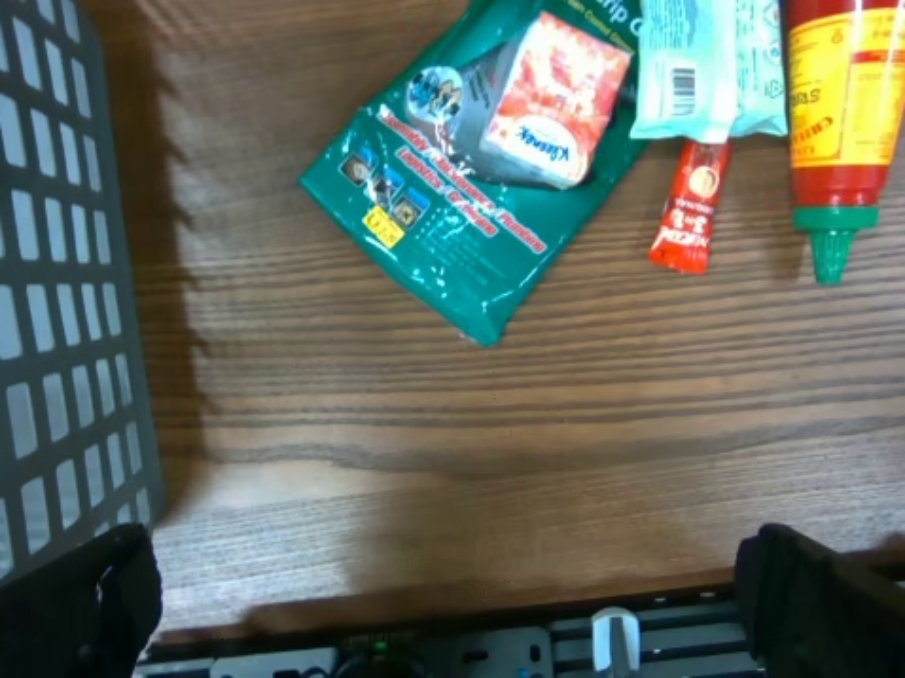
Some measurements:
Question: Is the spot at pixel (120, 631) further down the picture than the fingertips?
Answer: yes

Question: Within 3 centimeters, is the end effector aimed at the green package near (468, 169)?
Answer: yes

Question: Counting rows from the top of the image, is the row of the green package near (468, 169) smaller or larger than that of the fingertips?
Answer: smaller

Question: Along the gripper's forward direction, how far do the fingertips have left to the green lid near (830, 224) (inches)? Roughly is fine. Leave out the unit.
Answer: 10

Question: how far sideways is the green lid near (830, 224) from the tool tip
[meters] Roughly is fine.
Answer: 0.20 right

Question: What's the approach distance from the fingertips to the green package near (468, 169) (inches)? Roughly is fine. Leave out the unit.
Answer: 10

